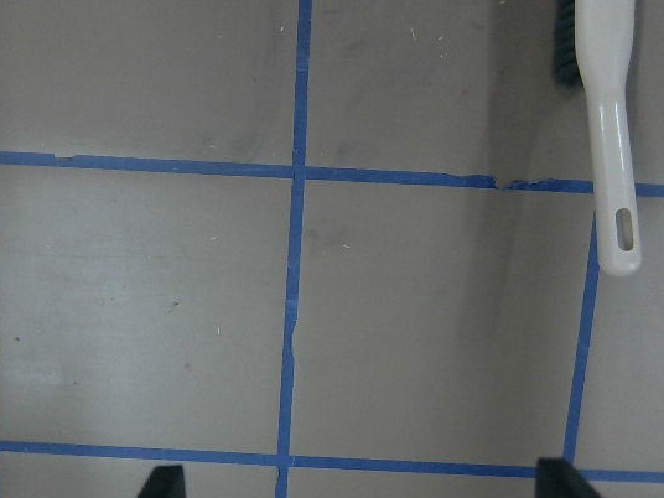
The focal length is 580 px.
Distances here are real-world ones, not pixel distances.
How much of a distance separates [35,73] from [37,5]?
0.049 m

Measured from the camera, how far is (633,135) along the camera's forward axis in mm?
451

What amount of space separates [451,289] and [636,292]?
0.148 meters

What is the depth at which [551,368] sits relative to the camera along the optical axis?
0.472 metres

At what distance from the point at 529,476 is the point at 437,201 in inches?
9.67

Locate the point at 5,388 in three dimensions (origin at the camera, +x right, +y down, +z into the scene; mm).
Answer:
(-269, 115, 460)

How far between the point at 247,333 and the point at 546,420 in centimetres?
25.8

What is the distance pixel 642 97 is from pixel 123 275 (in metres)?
0.424

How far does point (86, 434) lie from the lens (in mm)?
467

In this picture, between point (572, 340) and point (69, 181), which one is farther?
point (572, 340)

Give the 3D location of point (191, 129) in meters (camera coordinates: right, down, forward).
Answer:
(-0.108, -0.091, 0.440)

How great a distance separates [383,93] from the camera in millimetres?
441

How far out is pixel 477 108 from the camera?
1.459 feet

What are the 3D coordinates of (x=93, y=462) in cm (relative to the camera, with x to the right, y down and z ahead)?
(-20.1, 18.0, 47.1)

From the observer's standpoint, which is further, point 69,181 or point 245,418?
point 245,418

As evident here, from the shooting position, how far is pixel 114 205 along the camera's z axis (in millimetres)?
445

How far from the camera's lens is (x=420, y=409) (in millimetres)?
473

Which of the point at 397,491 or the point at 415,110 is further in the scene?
the point at 397,491

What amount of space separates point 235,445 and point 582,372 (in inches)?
11.49

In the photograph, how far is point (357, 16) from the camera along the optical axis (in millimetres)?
434

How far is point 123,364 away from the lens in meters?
0.461
